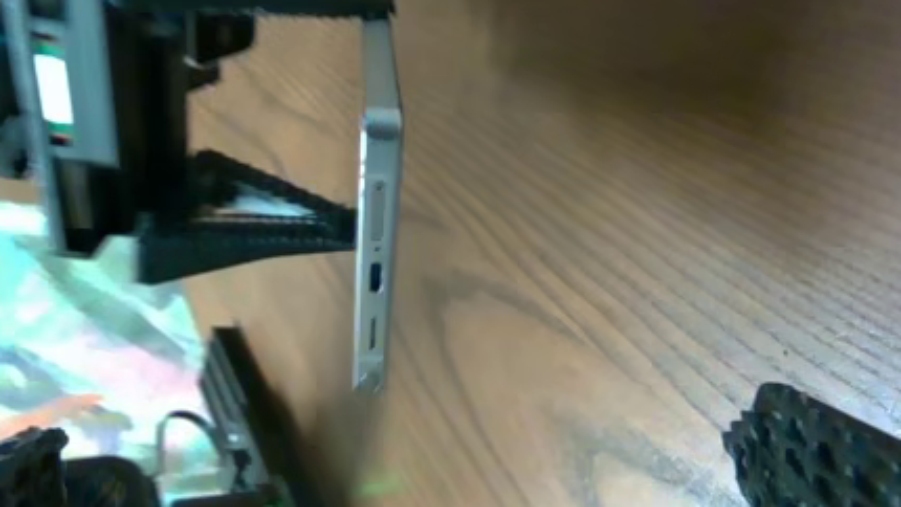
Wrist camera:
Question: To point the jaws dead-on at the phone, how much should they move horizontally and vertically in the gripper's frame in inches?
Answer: 0.0 in to the right; 1.0 in up

